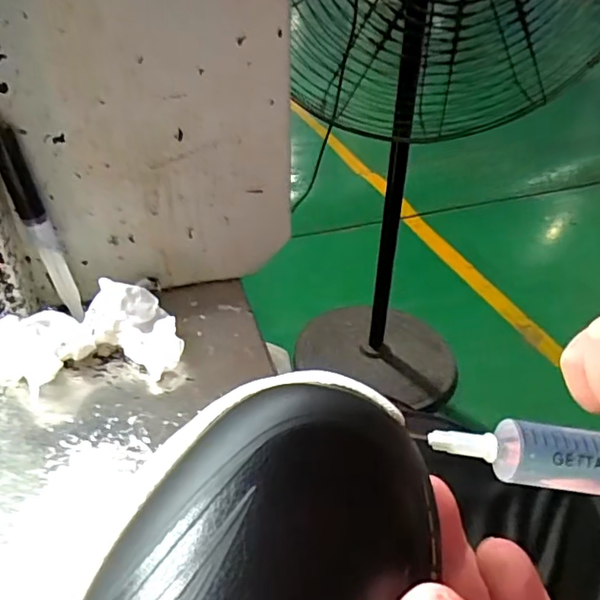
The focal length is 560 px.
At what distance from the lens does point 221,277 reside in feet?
1.501

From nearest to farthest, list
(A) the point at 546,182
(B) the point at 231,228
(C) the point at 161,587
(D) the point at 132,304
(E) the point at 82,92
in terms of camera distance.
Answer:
(C) the point at 161,587, (E) the point at 82,92, (D) the point at 132,304, (B) the point at 231,228, (A) the point at 546,182

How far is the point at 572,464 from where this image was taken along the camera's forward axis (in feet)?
0.473

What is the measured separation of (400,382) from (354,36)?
800 millimetres

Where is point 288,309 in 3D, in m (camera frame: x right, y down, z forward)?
(-0.037, 0.032, 1.849)

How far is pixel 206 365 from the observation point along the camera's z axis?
0.379 meters

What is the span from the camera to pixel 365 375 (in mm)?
1377

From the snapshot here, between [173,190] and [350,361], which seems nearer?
[173,190]

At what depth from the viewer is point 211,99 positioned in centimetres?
37.3

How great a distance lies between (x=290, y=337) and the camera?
72.56 inches

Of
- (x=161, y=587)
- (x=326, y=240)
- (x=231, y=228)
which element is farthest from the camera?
(x=326, y=240)

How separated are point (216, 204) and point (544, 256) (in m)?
2.055

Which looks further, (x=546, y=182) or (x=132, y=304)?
(x=546, y=182)

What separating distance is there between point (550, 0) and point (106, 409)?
90.0 centimetres

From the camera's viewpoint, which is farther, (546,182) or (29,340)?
(546,182)

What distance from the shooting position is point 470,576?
16.4 centimetres

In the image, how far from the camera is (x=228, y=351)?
15.37 inches

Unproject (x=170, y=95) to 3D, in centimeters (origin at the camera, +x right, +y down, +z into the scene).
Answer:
(-8.4, -13.3, 36.3)

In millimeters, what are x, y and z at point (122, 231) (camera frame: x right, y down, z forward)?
(-130, -51, 408)

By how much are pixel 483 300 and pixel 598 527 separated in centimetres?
138.5

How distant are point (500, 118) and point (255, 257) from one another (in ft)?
2.396

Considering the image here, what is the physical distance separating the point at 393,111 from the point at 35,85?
0.738m

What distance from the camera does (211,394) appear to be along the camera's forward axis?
0.358 m
